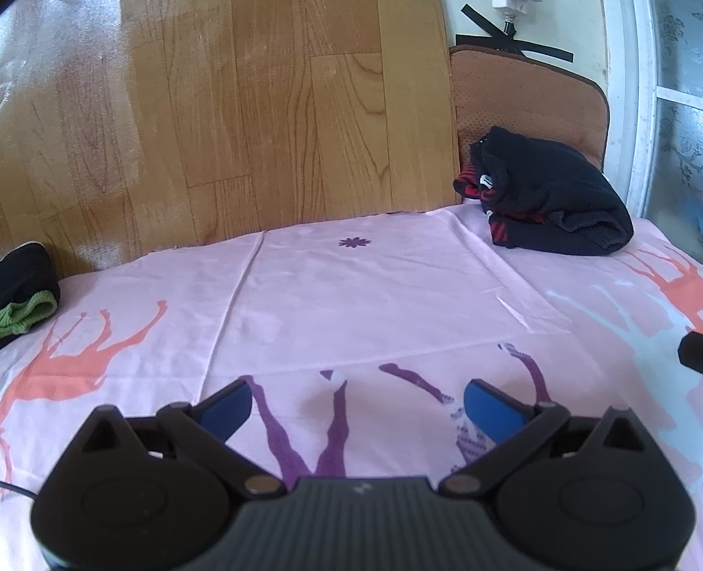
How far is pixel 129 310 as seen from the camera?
27.8 cm

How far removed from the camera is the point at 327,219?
0.451 meters

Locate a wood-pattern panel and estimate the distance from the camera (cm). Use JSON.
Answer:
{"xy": [217, 119], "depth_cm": 36.4}

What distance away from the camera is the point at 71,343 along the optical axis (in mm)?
234

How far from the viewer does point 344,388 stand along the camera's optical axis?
18.4cm

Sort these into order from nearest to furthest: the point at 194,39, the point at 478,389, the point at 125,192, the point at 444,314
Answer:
the point at 478,389 < the point at 444,314 < the point at 194,39 < the point at 125,192

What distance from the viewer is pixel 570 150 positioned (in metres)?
0.341

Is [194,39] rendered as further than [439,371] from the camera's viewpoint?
Yes

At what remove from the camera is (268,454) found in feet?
0.486

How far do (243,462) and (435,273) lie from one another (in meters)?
0.249

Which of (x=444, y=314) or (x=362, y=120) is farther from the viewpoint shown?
(x=362, y=120)

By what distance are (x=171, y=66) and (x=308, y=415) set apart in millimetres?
421

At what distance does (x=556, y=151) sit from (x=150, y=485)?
45.2cm

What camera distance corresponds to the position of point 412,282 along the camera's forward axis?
27.7 centimetres

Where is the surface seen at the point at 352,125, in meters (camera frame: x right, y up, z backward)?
(0.000, 0.204, -0.400)

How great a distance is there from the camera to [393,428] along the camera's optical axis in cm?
15.7

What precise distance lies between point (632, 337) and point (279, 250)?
0.348 m

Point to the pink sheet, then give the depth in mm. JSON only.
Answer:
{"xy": [377, 291], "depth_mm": 270}

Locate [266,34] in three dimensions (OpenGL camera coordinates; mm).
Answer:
(-104, 306, -320)
